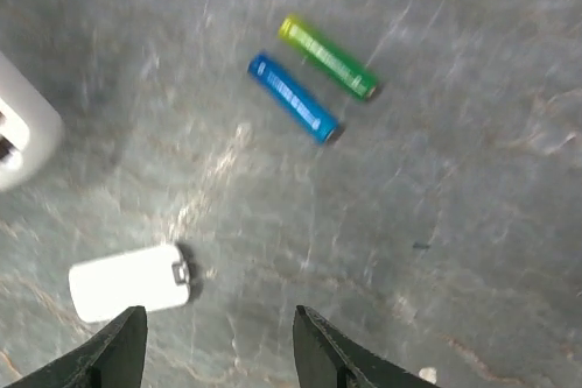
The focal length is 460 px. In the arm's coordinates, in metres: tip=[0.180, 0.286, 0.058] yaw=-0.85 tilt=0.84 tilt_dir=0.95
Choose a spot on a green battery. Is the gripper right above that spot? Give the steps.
Green battery: pixel (328, 58)
Spot straight below the gripper: (246, 294)
Offset right in the image ≈ 0.034 m
Offset up in the image ≈ 0.092 m
Image right, in the arm's axes = (cos(yaw), sin(yaw)) = (cos(-0.85), sin(-0.85)) = (0.660, -0.751)
Image up, in the arm's axes = (-sin(yaw), cos(yaw)) = (0.751, 0.660)
Move = offset right * image right + offset up * image up = 0.034 * (0.660, -0.751) + 0.092 * (0.751, 0.660) = (0.092, 0.035) m
New position = tip + move = (0.180, 0.286) + (0.092, 0.035) = (0.272, 0.321) m
Distance to move = sqrt(0.092^2 + 0.035^2) = 0.098 m
Lined up (within 0.02 m)? 0.098 >= 0.02, so no
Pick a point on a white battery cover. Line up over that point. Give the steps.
White battery cover: pixel (127, 281)
Spot straight below the gripper: (246, 294)
Offset right in the image ≈ -0.052 m
Offset up in the image ≈ 0.006 m
Image right, in the arm's axes = (cos(yaw), sin(yaw)) = (cos(-0.85), sin(-0.85)) = (0.660, -0.751)
Image up, in the arm's axes = (-sin(yaw), cos(yaw)) = (0.751, 0.660)
Move = offset right * image right + offset up * image up = -0.052 * (0.660, -0.751) + 0.006 * (0.751, 0.660) = (-0.030, 0.043) m
New position = tip + move = (0.180, 0.286) + (-0.030, 0.043) = (0.150, 0.329) m
Distance to move = sqrt((-0.030)^2 + 0.043^2) = 0.052 m
Lined up before the move (within 0.02 m)? 0.052 >= 0.02, so no
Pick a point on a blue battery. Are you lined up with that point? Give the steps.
Blue battery: pixel (293, 97)
Spot straight below the gripper: (246, 294)
Offset right in the image ≈ 0.022 m
Offset up in the image ≈ 0.079 m
Image right, in the arm's axes = (cos(yaw), sin(yaw)) = (cos(-0.85), sin(-0.85)) = (0.660, -0.751)
Image up, in the arm's axes = (-sin(yaw), cos(yaw)) = (0.751, 0.660)
Move = offset right * image right + offset up * image up = 0.022 * (0.660, -0.751) + 0.079 * (0.751, 0.660) = (0.074, 0.036) m
New position = tip + move = (0.180, 0.286) + (0.074, 0.036) = (0.254, 0.322) m
Distance to move = sqrt(0.074^2 + 0.036^2) = 0.082 m
Lined up (within 0.02 m)? 0.082 >= 0.02, so no
